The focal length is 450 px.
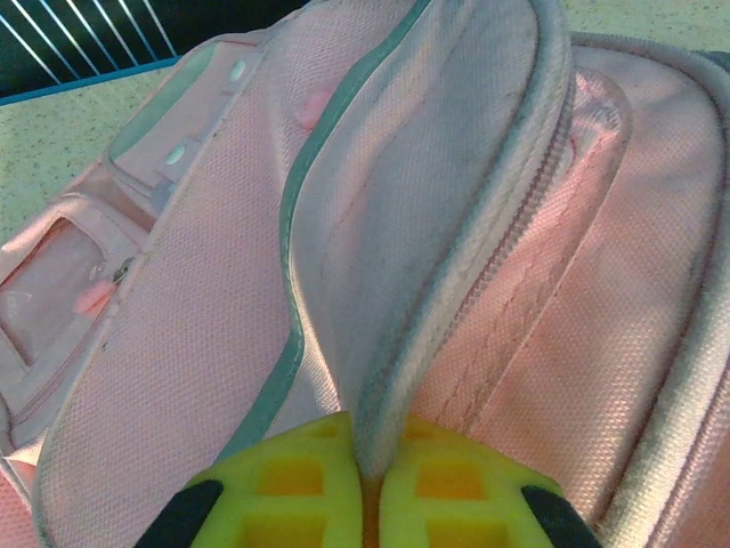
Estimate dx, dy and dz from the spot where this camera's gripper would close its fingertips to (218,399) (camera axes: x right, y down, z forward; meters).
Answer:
(-0.055, 0.012, 0.069)

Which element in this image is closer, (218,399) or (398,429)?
(398,429)

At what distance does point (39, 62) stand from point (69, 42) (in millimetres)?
36

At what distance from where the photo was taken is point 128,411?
0.529 ft

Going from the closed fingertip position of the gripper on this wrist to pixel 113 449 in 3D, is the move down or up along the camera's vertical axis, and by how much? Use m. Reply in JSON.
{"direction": "down", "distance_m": 0.028}

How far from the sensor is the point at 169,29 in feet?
1.29

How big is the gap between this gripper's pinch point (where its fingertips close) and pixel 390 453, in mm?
24

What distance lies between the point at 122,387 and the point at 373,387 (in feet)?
0.43

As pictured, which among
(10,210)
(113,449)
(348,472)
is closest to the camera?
(348,472)

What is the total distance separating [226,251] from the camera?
0.602ft

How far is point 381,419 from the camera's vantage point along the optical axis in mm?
71

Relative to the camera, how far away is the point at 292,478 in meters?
0.07

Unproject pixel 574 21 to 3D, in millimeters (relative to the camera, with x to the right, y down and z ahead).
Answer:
(188, -226, 394)

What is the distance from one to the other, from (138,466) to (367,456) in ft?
0.40

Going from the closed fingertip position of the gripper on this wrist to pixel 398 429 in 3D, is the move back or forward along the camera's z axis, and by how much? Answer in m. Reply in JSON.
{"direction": "back", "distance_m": 0.021}

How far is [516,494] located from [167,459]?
0.445 ft

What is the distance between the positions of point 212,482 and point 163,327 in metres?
0.12

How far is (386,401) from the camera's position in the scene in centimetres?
7.1

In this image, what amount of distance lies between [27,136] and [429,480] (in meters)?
0.46

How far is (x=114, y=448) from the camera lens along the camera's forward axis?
0.513 ft

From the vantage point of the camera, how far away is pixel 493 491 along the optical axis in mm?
61

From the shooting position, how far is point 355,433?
7.7 centimetres

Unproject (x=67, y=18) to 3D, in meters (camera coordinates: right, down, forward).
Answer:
(-0.246, -0.211, 0.364)

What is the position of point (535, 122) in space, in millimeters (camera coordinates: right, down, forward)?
(30, -27, 78)

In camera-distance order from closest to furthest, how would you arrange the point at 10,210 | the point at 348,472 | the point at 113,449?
1. the point at 348,472
2. the point at 113,449
3. the point at 10,210

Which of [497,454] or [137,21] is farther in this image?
[137,21]
